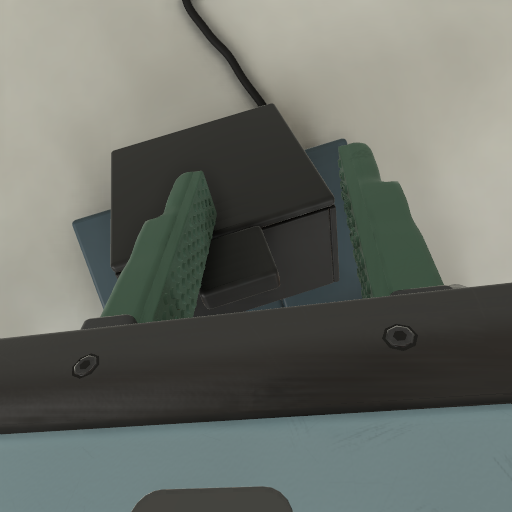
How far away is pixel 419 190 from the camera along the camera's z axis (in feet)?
1.064

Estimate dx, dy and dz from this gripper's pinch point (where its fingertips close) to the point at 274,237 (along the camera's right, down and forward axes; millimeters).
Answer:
(1, 20, 12)

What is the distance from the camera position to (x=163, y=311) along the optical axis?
0.099 metres

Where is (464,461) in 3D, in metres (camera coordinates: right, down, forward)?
(0.022, 0.022, 0.044)

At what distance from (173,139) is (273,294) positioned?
9.4 cm

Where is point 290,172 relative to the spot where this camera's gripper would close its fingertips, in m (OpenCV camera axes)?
(0.008, -0.008, 0.020)

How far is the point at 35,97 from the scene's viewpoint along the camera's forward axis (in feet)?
0.963

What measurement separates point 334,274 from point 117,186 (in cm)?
10.8

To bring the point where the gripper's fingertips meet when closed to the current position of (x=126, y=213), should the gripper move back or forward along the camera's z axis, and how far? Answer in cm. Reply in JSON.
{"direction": "forward", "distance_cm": 2.2}

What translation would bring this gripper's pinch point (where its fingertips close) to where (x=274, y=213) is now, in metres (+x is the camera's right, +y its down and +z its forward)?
(0.001, 0.011, 0.005)

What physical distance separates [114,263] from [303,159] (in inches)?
3.50

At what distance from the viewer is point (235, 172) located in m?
0.178

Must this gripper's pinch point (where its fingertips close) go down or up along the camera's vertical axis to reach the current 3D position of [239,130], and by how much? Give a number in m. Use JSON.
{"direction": "up", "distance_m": 0.035}

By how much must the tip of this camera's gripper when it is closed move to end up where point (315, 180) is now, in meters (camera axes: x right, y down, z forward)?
(0.018, -0.003, 0.014)

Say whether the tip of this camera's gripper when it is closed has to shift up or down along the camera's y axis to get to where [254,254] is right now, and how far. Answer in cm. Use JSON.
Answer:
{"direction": "down", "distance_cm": 2.7}

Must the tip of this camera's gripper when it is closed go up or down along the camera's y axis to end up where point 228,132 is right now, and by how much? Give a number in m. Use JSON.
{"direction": "up", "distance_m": 0.034}

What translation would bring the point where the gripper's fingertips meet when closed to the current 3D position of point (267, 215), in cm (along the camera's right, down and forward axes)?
(-0.2, 1.2, 0.5)

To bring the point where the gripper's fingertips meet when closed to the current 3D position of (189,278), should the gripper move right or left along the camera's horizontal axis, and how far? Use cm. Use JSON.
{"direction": "left", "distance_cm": 2.6}

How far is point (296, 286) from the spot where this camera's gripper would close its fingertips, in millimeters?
57

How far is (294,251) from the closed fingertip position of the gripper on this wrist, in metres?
0.034
